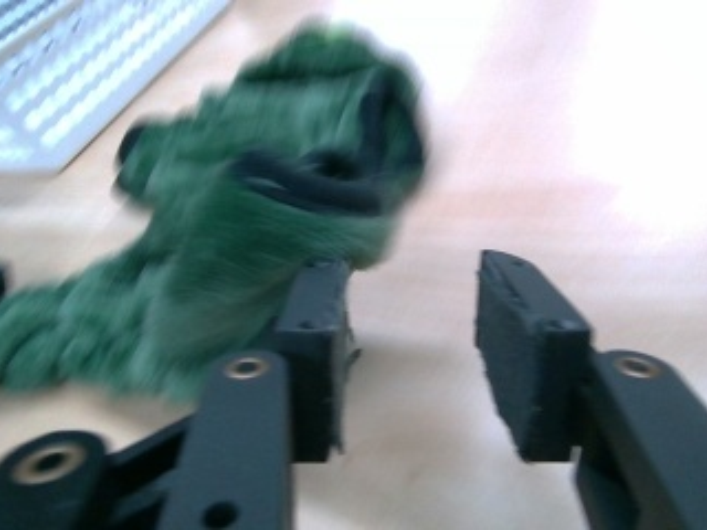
- Which is nearer to us in this shot, the point at column 480, row 418 or the point at column 14, row 272? Use a full sentence.
- Comparing the point at column 480, row 418 and the point at column 14, row 272, the smaller distance from the camera belongs to the point at column 480, row 418.
- Find the difference in distance from the camera, the white basket at column 51, row 78 versus the point at column 467, row 118. Use a full sentence.
- From the camera, the white basket at column 51, row 78 is more distant than the point at column 467, row 118 by 11.6 cm.
- What's the z-distance of the point at column 674, row 65 from the camera? Use a full sentence.
- Seen from the camera, the point at column 674, row 65 lies at a depth of 19.4 cm.
